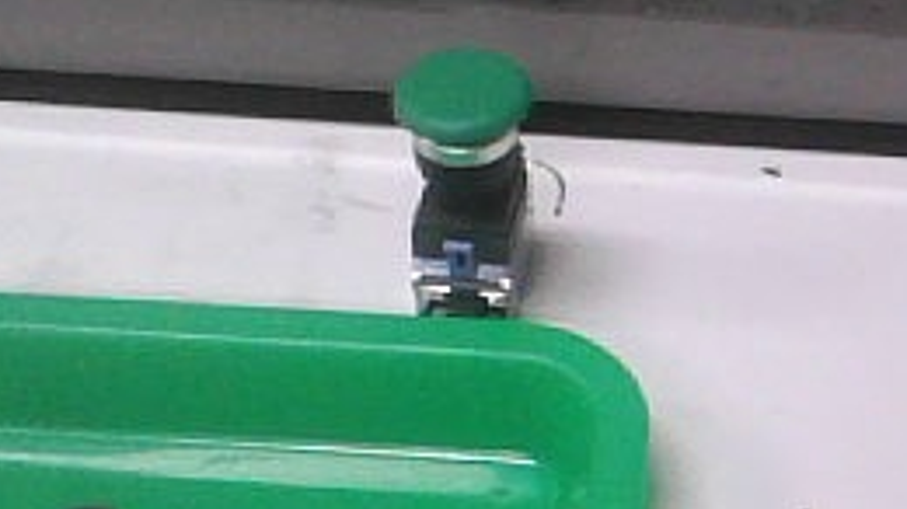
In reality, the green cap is 0.037 m wide.
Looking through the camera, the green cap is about 0.468 m away.
